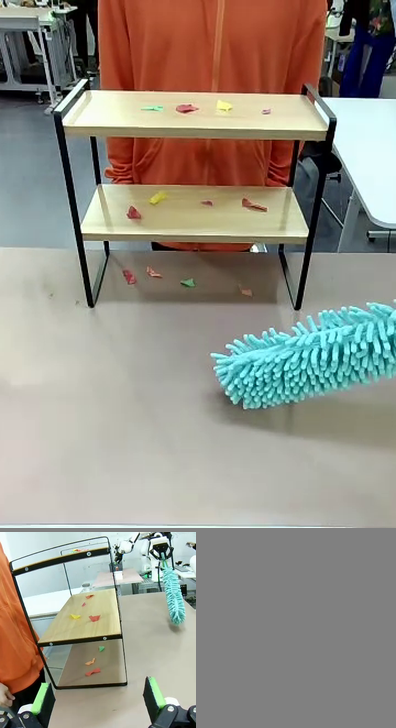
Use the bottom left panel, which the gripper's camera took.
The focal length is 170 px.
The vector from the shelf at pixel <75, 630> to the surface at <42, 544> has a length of 268 cm.
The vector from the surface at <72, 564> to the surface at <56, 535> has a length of 73 cm.
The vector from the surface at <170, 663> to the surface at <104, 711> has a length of 25 cm.
